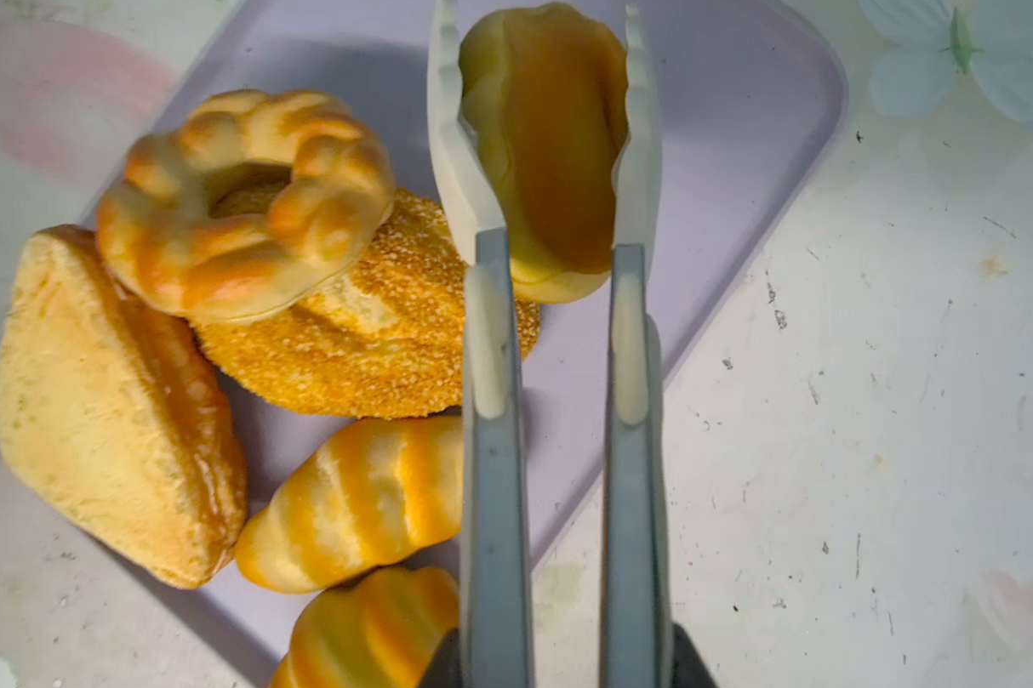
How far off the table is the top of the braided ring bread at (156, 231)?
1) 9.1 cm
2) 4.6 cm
1) 9.1 cm
